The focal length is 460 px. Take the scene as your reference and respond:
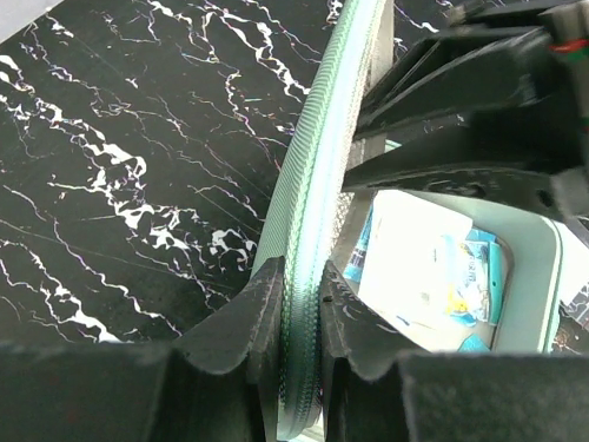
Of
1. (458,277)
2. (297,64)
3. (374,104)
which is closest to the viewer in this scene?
(374,104)

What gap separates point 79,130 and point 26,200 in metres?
0.085

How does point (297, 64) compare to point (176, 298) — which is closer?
point (176, 298)

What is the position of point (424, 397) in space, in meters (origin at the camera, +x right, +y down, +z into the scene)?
(0.009, 0.013, 0.033)

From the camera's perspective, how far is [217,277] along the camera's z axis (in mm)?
428

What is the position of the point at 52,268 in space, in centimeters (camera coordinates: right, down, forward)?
(-21.6, 4.2, 41.4)

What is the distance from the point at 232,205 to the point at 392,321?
186 mm

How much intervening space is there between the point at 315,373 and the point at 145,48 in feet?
1.550

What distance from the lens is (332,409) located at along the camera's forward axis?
0.267 ft

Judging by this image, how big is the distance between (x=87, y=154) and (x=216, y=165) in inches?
4.91

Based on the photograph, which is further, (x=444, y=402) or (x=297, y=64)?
(x=297, y=64)

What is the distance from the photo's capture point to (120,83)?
0.481 meters

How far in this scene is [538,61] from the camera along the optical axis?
0.145 meters

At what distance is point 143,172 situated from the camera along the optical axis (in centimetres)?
45.2

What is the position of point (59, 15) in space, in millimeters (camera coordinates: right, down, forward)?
(-257, -224, 499)

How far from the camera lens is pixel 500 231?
0.436 meters

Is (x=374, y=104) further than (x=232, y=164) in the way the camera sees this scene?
No

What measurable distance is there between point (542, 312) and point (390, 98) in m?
0.261

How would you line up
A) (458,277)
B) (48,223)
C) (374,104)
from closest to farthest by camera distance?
(374,104), (458,277), (48,223)

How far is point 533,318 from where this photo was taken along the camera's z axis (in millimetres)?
381

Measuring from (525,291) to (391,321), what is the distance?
0.125 metres

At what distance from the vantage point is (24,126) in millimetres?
454

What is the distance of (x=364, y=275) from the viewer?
405mm
